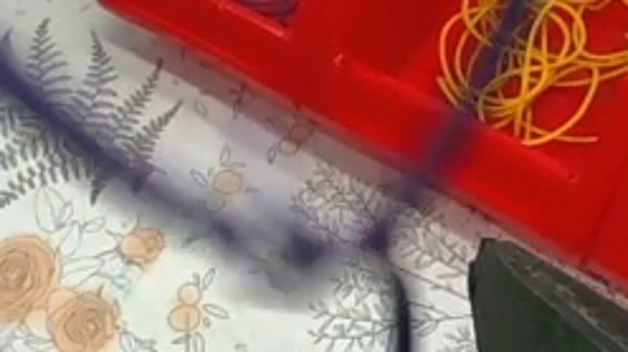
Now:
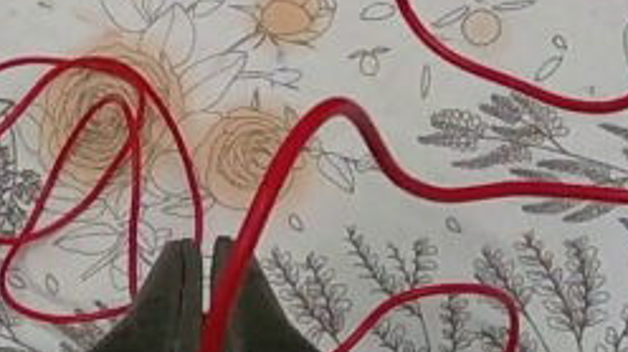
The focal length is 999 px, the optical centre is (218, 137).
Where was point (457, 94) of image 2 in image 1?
out of view
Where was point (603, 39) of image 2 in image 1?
out of view
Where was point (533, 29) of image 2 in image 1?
out of view
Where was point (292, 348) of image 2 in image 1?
on the gripper
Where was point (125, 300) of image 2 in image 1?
out of view
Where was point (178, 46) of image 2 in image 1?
out of view
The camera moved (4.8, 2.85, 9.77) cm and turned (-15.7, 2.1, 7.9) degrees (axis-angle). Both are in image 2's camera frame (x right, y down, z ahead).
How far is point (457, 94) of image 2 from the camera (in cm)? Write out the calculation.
Same point in image 1: out of view, so can't triangulate
Depth: about 23.8 cm
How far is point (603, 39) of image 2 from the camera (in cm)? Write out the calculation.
Same point in image 1: out of view, so can't triangulate
Depth: about 23.1 cm
